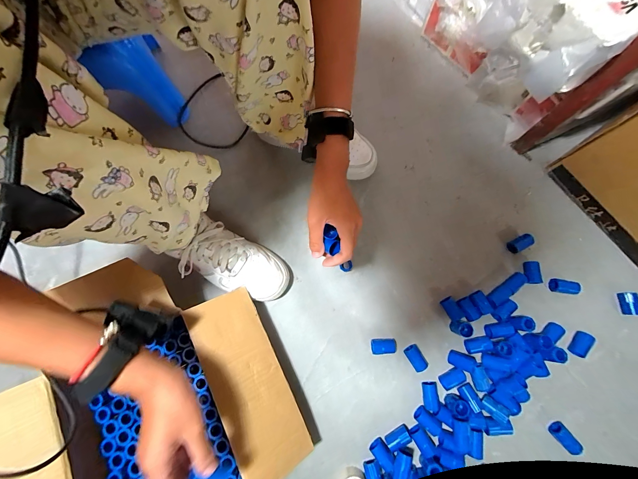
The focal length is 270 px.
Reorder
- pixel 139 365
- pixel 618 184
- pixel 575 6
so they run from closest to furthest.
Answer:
pixel 139 365
pixel 575 6
pixel 618 184

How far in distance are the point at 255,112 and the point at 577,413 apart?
72.5 cm

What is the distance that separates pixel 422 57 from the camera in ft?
1.983

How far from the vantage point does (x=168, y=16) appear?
279mm

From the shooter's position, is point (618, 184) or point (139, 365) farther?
point (618, 184)

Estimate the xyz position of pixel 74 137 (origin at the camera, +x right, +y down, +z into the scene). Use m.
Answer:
(-0.160, -0.067, 0.175)

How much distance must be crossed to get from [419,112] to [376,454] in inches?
25.10

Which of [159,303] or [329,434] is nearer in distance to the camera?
[159,303]

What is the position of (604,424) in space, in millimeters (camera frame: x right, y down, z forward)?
(464, 300, 436)

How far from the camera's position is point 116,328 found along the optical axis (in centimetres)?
28.8

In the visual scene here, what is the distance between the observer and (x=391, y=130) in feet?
1.898

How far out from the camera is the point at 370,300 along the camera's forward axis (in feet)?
1.610

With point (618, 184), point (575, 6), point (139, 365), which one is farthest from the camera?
point (618, 184)

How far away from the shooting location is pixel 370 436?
43.7cm

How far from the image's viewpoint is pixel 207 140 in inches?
21.95

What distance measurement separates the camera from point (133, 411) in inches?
16.31

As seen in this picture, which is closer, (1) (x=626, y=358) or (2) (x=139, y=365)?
(2) (x=139, y=365)

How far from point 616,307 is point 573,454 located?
0.838ft

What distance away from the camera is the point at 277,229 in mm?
523

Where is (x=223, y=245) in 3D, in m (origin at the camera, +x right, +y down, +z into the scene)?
(-0.152, 0.009, 0.427)

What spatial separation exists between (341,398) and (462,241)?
1.170 feet

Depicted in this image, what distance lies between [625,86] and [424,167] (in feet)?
0.937

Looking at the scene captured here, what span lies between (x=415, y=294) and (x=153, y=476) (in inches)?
16.91
